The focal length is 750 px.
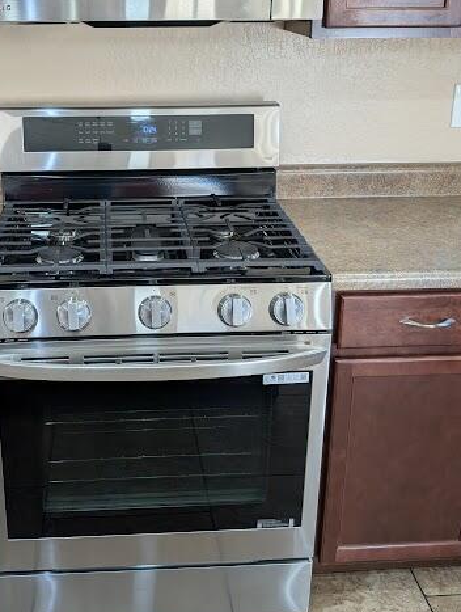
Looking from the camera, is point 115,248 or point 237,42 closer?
point 115,248

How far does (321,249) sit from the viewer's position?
5.99ft

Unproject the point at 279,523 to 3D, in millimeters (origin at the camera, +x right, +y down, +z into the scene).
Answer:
(115, 521, 1875)

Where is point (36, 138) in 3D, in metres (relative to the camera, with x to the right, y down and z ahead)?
(-0.54, -0.47, 2.02)

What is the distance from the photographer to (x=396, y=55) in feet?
7.11

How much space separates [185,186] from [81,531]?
0.96m

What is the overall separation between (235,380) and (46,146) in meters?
0.87

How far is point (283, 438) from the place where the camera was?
1.78 metres

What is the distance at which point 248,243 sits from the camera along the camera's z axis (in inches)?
70.8

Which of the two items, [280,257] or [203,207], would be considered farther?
[203,207]

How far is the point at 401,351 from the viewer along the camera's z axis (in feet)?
5.91

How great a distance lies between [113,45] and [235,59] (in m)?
0.35

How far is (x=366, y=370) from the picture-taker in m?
1.79

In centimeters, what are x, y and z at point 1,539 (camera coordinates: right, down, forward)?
(-54, 55, 178)

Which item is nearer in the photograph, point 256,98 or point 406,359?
point 406,359

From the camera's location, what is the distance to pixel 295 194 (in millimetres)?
2229

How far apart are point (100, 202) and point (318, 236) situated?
62cm

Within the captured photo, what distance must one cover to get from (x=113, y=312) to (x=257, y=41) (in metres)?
0.97

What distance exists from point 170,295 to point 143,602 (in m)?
0.82

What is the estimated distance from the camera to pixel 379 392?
71.9 inches

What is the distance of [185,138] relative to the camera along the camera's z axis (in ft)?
6.82
